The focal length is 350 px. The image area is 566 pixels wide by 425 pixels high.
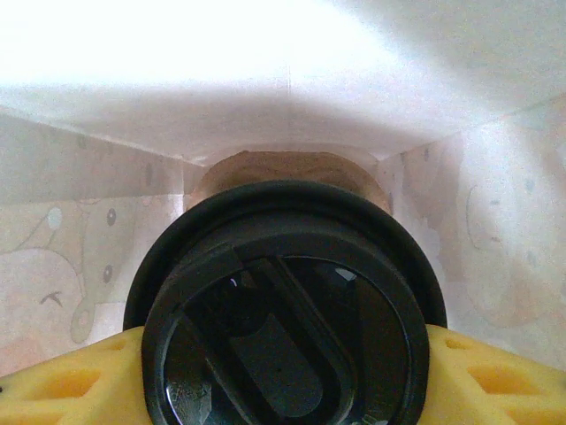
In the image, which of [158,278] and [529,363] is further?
[158,278]

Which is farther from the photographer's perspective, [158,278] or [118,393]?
[158,278]

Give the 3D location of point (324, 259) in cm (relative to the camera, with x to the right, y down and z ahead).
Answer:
(0.9, 0.9, 7.4)

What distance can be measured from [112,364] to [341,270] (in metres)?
0.05

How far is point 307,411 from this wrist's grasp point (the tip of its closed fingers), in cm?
1.9

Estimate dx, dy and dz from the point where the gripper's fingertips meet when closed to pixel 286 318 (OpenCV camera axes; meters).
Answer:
(0.000, -0.013, -0.018)

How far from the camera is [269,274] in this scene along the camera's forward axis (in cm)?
7.4

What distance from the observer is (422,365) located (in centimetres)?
7.7

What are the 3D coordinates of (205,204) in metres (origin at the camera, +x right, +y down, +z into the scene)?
(-0.020, -0.003, 0.089)

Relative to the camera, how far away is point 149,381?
75mm

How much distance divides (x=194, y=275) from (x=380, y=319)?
0.04m

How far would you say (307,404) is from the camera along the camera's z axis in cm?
7.7

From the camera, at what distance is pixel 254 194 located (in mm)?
87

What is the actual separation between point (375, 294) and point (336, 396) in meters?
0.02

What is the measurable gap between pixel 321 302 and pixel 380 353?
0.057 feet

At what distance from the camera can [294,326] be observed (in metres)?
0.07

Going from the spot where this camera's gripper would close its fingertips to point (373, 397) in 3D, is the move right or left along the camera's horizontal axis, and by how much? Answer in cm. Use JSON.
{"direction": "right", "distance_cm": 2.0}

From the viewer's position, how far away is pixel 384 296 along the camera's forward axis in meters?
0.07

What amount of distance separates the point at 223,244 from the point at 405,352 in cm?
4.6

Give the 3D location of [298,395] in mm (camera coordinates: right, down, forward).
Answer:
(3, 40, 77)

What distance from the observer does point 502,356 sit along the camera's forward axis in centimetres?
7.3

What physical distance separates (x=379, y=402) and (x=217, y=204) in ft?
0.20

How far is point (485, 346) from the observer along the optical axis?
0.255 feet
